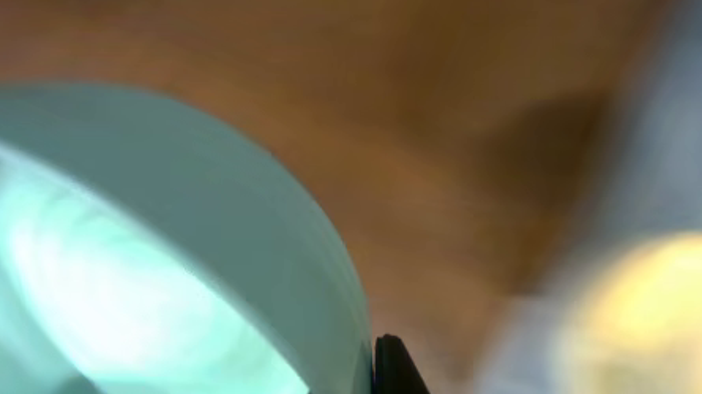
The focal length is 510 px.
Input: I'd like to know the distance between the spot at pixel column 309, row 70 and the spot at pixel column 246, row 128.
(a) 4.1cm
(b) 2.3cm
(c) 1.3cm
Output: a
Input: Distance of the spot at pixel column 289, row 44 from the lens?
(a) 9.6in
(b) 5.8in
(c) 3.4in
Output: a
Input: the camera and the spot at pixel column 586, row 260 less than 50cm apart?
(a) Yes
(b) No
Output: a
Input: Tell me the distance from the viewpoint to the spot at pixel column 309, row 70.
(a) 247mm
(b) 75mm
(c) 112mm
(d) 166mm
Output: a
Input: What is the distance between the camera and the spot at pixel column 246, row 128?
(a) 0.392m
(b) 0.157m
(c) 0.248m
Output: c
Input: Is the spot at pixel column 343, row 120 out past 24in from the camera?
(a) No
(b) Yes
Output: a
